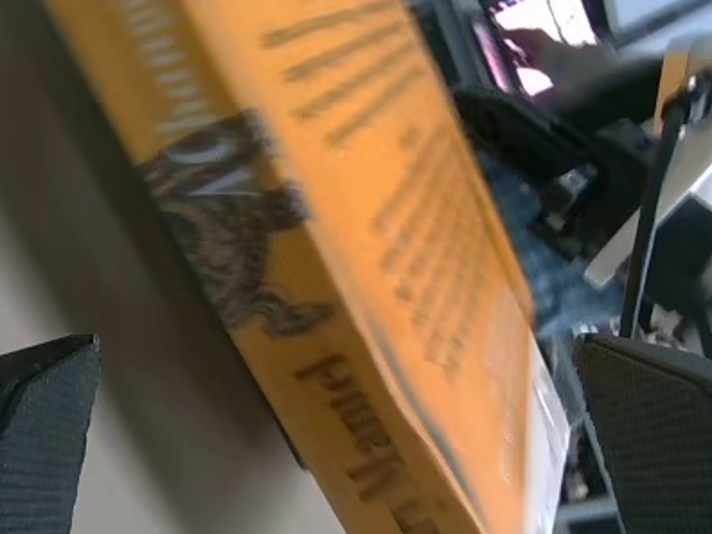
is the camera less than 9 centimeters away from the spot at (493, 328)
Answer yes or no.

no

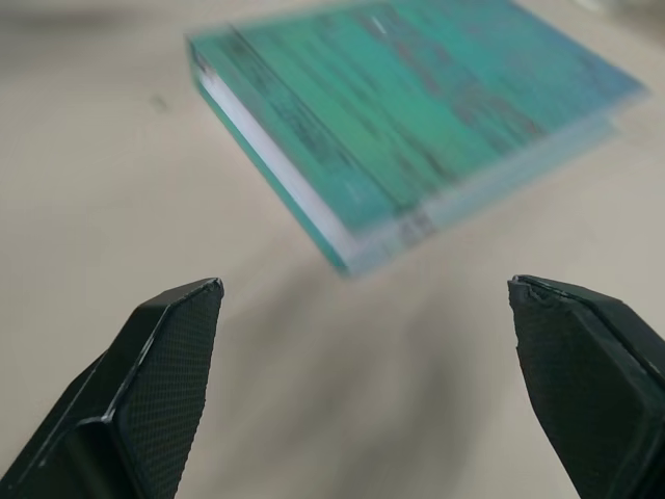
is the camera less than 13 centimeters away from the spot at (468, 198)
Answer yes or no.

no

